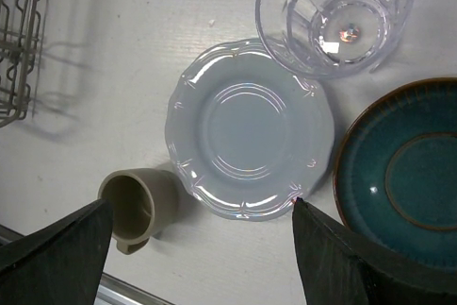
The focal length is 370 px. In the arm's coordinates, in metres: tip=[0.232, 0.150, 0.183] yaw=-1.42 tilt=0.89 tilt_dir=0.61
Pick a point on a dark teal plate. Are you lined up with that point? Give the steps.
Dark teal plate: at (420, 169)
Going straight down, the gripper lands at: (307, 167)
Offset right in the picture: about 0.078 m
Offset up in the picture: about 0.001 m
Picture right, in the arm's axes = (cos(yaw), sin(yaw)) = (cos(-1.42), sin(-1.42)) = (0.150, -0.989)
Picture up, in the arm's axes = (-sin(yaw), cos(yaw)) = (0.989, 0.150)
Move = offset right * picture right + offset up * picture up = 0.078 * (0.150, -0.989) + 0.001 * (0.989, 0.150) = (0.013, -0.077) m
Target = tip + move = (0.232, 0.150) + (0.013, -0.077) = (0.245, 0.073) m
Distance to move = sqrt(0.013^2 + (-0.077)^2) = 0.078 m
Lined up (within 0.02 m)? 0.078 >= 0.02, so no
